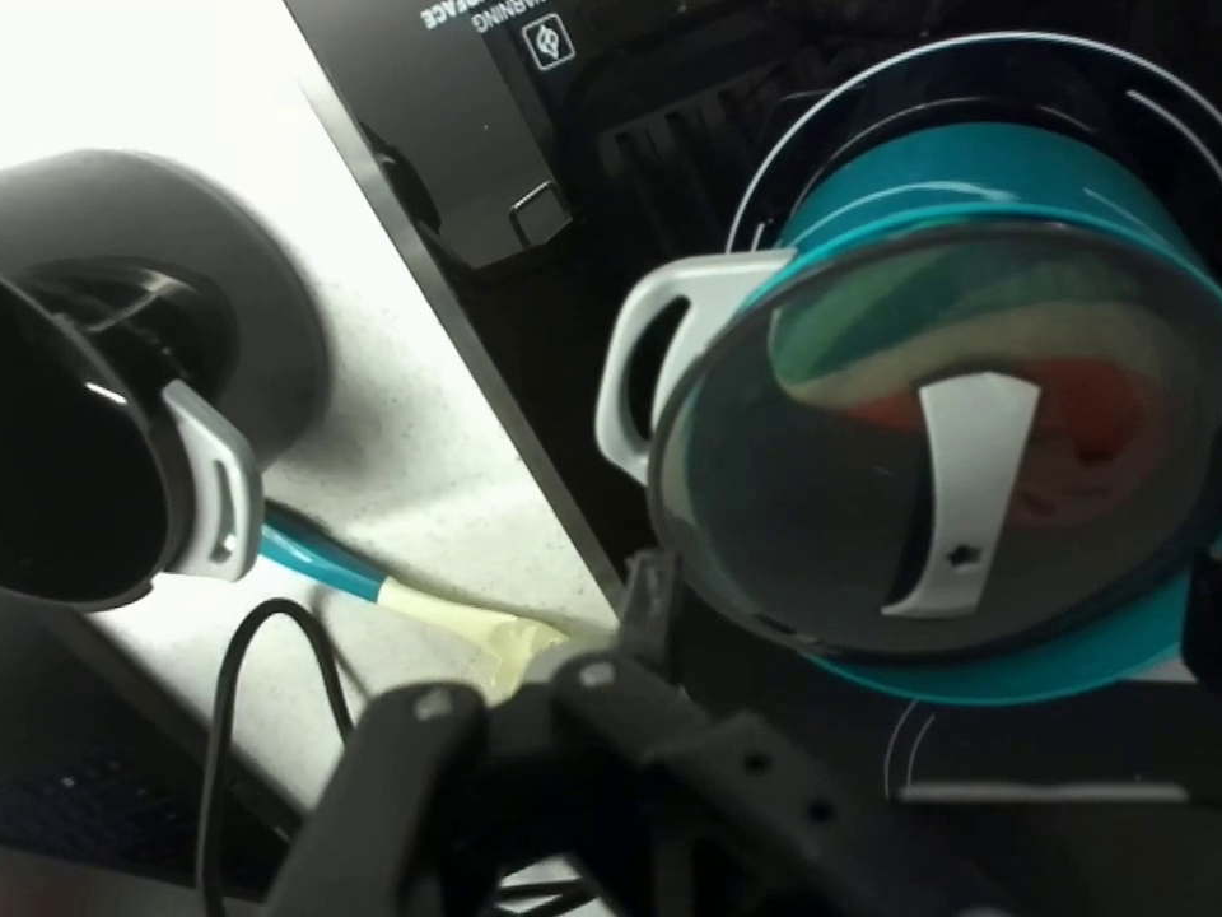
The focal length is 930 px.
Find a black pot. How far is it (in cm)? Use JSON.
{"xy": [131, 352], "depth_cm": 22.2}
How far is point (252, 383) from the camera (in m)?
0.268
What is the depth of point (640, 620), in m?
0.130
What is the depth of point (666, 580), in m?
0.140
